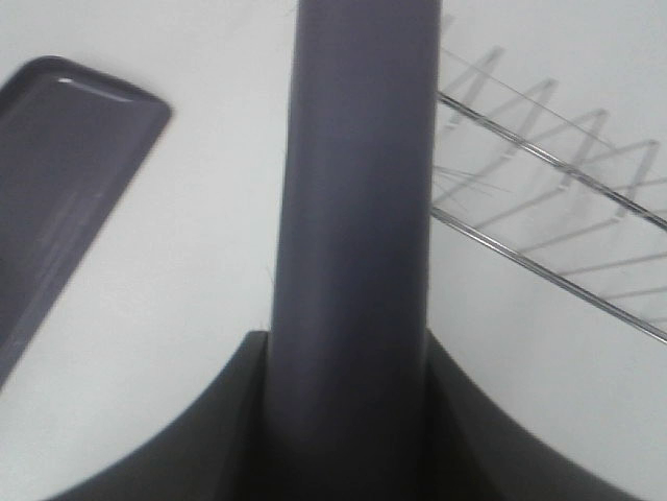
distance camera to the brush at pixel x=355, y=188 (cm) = 9.6
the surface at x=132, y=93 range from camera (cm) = 34.7
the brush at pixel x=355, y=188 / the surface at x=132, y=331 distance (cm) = 27.1
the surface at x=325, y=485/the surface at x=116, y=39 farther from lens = surface at x=116, y=39
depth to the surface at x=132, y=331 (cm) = 32.5
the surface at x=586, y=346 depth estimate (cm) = 38.1
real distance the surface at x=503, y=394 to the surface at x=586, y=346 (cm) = 7.4
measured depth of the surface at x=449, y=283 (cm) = 37.0
